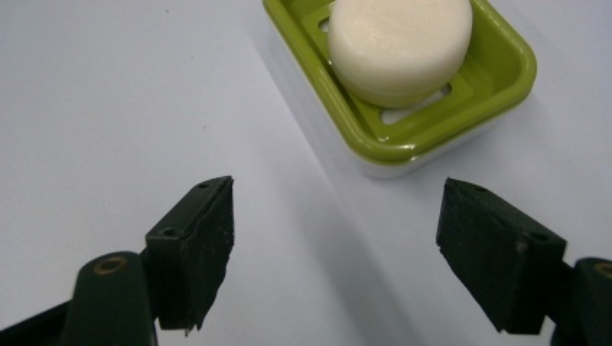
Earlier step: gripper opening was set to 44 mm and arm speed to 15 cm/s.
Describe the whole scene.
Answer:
A green dish with a white base sits on a plain, pale surface, holding a rounded cream-white bar that looks like soap. Two dark gripper fingers reach in from the bottom left and bottom right, open and empty. The dish is near the top of the view, partly cut off by the edge.
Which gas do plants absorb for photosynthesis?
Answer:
Carbon dioxide
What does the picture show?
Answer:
It shows an open dark gripper over a pale surface, with a whitish bar of soap in a green dish nearby.
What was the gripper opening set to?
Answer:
44 mm
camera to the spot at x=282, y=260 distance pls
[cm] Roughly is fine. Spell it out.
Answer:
Sixteen centimetres.
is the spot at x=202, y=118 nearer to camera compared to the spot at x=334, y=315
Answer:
No.
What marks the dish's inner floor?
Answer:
It has rounded slots cut through it.
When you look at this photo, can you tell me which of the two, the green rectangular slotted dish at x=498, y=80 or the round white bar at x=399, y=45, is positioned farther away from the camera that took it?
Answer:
The green rectangular slotted dish.
